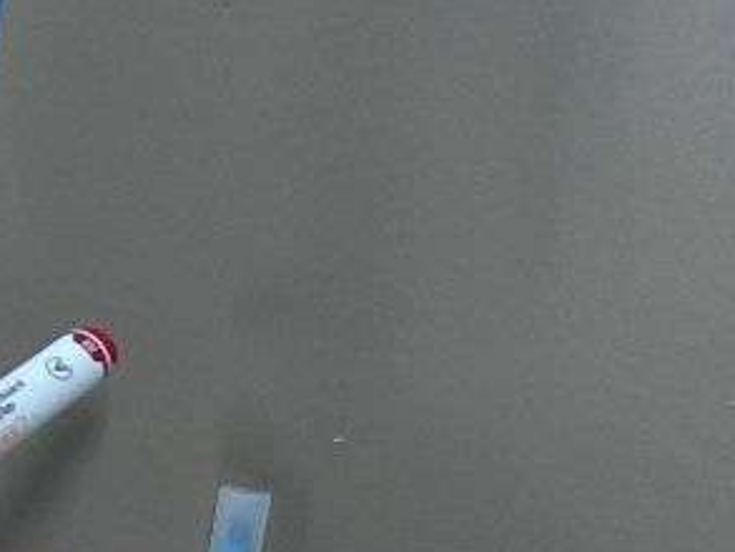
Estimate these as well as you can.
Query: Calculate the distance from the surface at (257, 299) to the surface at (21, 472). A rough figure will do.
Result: ~4 inches
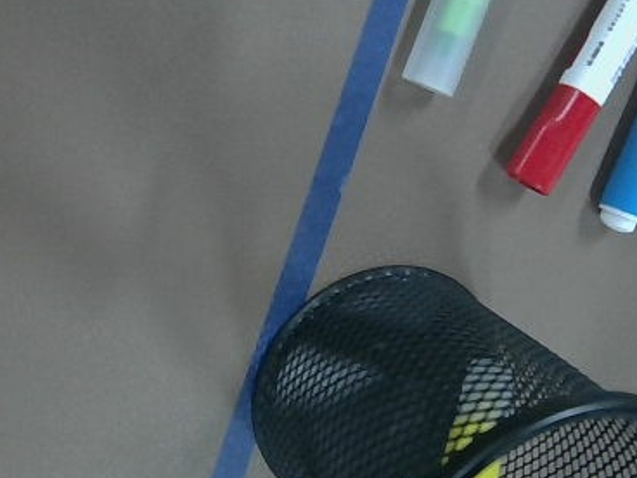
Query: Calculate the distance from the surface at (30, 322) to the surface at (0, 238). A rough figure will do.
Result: ~1 inch
